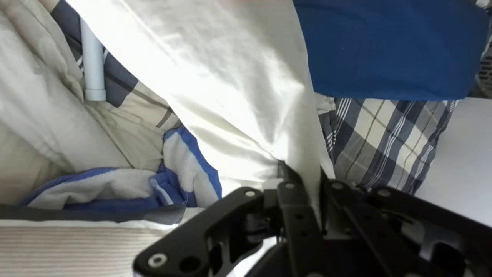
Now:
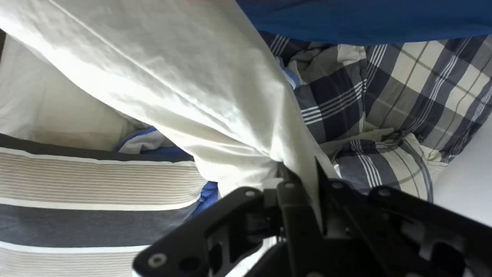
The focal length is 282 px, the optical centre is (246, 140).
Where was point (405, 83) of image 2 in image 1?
[365, 138]
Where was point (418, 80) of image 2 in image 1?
[375, 136]
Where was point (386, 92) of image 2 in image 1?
[350, 146]
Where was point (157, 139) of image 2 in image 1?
[93, 189]
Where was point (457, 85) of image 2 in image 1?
[405, 144]
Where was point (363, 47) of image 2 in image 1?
[332, 99]
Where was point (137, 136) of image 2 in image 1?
[62, 183]
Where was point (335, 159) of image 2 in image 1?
hidden
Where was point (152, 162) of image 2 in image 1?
[84, 223]
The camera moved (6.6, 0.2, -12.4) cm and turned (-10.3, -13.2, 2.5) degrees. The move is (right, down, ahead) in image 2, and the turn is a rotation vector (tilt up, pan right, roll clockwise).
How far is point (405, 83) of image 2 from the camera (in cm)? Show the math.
Same point in image 1: (365, 138)
Lens distortion: small
Corrected for the turn = (365, 138) rotated by (10.3, 13.2, -2.5) degrees = (454, 75)
Parallax in x = 454 - 405 = 49 px
Pixels from centre = 454 - 246 = 208 px
Depth = (focal length * move right - pixels from centre * move ahead) / parallax = (282 * 6.6 - 208 * (-12.4)) / 49 = (1861.2 - (-2579.2)) / 49 = 4440.4 / 49 = 90.6 cm
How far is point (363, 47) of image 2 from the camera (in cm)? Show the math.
Same point in image 1: (332, 99)
Lens distortion: small
Corrected for the turn = (332, 99) rotated by (10.3, 13.2, -2.5) degrees = (413, 31)
Parallax in x = 413 - 363 = 50 px
Pixels from centre = 413 - 246 = 167 px
Depth = (focal length * move right - pixels from centre * move ahead) / parallax = (282 * 6.6 - 167 * (-12.4)) / 50 = (1861.2 - (-2070.8)) / 50 = 3932 / 50 = 78.6 cm
